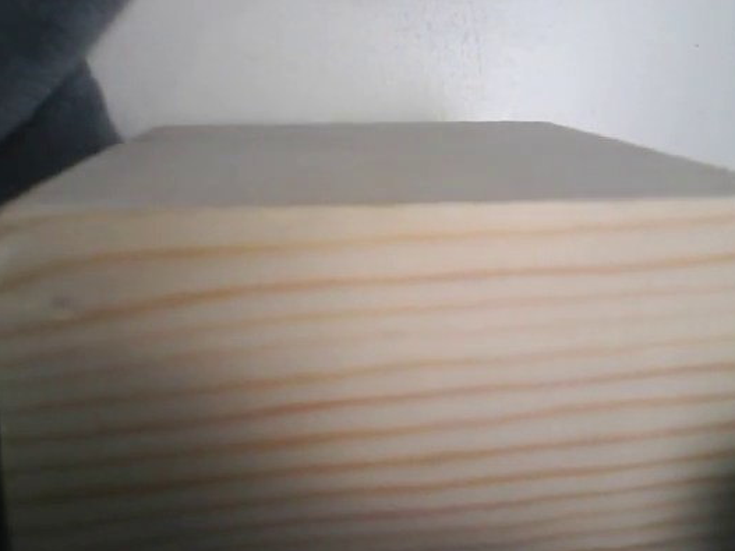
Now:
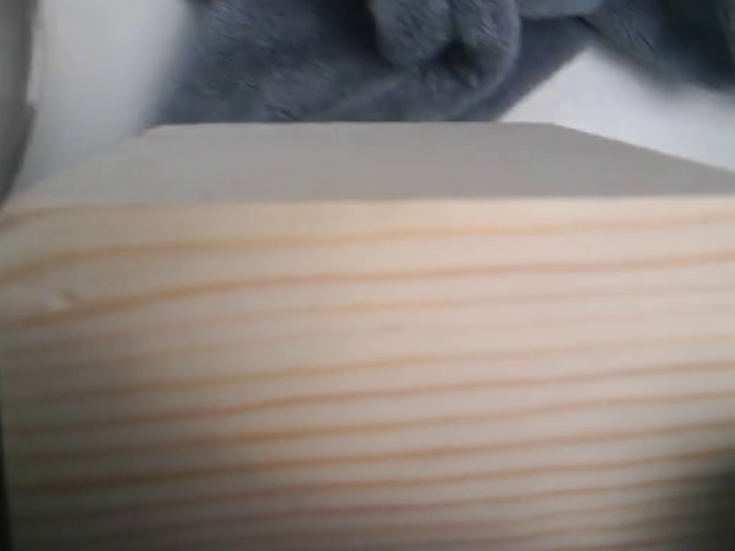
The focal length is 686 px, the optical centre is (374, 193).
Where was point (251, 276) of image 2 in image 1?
moved
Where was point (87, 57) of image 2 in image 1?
out of view
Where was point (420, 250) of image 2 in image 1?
moved
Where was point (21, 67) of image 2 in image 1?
out of view
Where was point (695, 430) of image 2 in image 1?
moved
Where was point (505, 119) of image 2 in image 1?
[112, 54]
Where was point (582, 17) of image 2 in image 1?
out of view
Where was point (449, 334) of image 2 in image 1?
moved
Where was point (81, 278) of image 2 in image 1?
moved
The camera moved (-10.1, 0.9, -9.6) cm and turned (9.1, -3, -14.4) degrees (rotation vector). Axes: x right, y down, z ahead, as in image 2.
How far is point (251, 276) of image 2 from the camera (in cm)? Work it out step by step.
Match in image 1: it moved, so can't triangulate
Depth by eye: about 5.7 cm
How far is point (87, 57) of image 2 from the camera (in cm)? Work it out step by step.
Match in image 1: out of view, so can't triangulate
Depth by eye: about 26.4 cm
